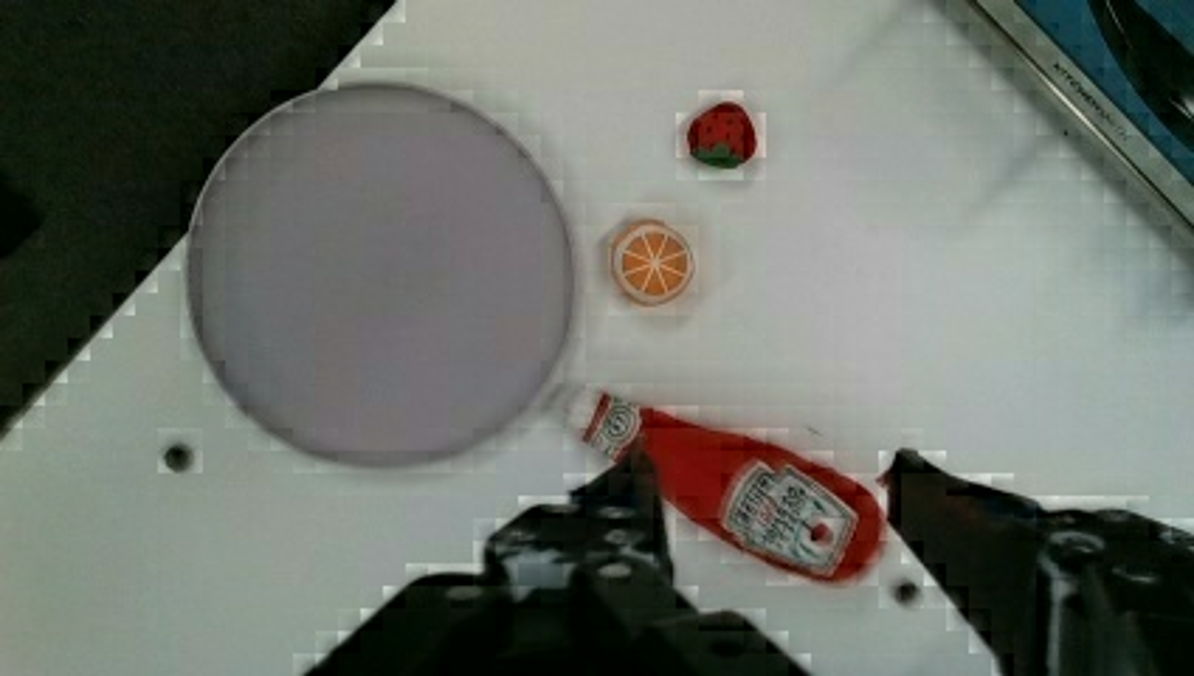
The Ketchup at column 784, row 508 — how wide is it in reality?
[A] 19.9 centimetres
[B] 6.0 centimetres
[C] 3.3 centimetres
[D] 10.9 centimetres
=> B
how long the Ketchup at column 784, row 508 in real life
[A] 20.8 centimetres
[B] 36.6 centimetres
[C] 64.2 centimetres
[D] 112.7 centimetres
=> A
